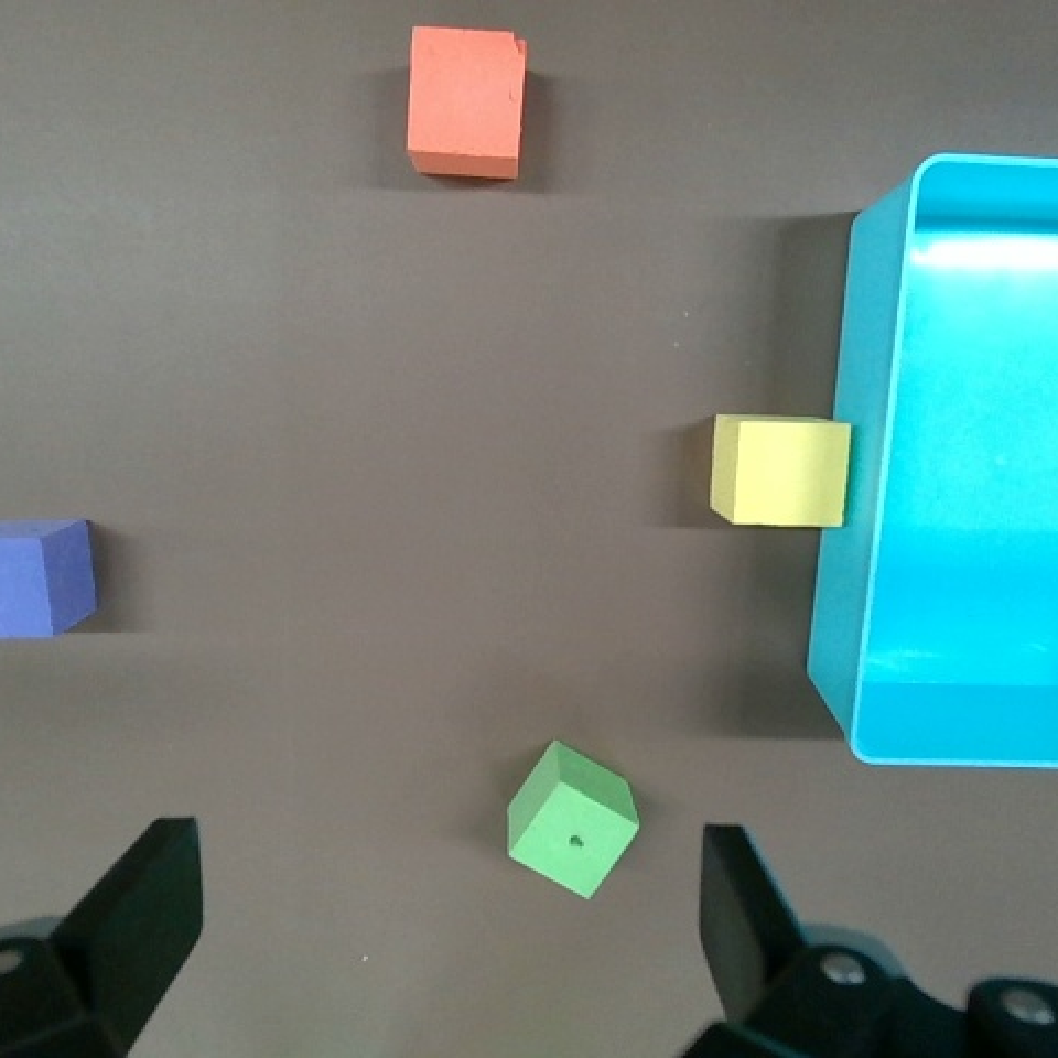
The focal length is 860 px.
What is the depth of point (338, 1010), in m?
0.623
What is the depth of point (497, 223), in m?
0.513
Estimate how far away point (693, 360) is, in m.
0.531
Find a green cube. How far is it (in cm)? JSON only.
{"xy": [569, 821], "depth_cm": 53.1}
